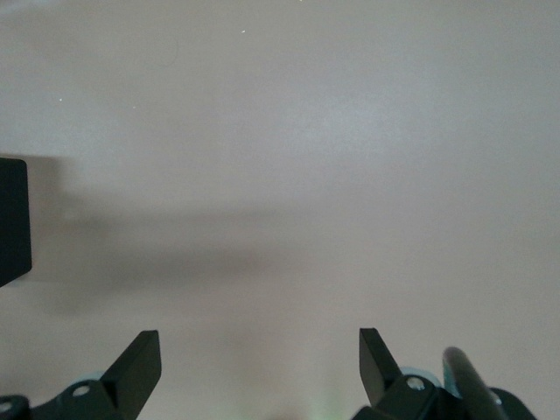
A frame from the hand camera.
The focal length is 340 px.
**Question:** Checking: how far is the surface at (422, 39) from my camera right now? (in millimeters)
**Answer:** 590 millimeters

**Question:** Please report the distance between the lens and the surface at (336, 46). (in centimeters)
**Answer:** 59.7 centimeters

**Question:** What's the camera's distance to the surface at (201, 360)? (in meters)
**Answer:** 0.697 meters

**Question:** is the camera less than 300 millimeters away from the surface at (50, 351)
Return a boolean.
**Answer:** False

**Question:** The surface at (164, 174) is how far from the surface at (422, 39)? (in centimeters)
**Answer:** 52.7 centimeters

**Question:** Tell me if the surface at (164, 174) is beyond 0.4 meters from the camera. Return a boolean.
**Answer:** True

